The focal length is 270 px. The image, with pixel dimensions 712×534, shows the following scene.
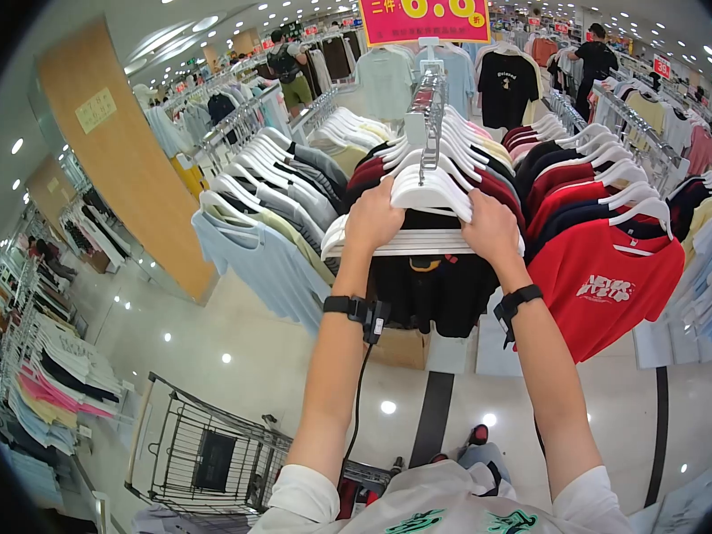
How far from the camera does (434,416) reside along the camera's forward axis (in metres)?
1.227

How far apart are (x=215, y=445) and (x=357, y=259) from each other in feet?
3.013

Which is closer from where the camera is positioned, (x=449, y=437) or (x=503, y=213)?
(x=503, y=213)

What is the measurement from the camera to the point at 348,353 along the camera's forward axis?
0.357 meters

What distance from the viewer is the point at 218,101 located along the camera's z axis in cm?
195.6

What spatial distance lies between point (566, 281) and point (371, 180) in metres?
0.493

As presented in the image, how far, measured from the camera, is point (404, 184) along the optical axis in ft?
1.289

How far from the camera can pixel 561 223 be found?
417mm

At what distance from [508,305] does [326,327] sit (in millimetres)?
266

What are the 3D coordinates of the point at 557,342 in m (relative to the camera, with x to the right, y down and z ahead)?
(0.274, 0.106, 0.290)

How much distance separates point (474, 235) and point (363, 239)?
173 mm

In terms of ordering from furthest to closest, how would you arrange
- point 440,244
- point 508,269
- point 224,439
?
point 224,439 → point 440,244 → point 508,269

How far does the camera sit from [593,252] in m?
0.392

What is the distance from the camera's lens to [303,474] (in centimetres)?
24.0

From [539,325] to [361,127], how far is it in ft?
3.060

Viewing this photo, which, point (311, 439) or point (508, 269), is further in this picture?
point (508, 269)

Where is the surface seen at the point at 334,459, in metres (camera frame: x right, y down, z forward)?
(-0.031, 0.240, 0.279)

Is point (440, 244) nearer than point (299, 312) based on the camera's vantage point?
Yes

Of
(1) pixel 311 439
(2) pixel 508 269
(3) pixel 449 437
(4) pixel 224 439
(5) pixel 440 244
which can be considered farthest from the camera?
(3) pixel 449 437

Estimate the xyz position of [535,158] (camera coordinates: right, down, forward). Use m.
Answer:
(0.450, -0.276, 0.540)

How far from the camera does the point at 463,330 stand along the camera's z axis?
2.728ft

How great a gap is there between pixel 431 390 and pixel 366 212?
4.055 feet

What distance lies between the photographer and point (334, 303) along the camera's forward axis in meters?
0.382
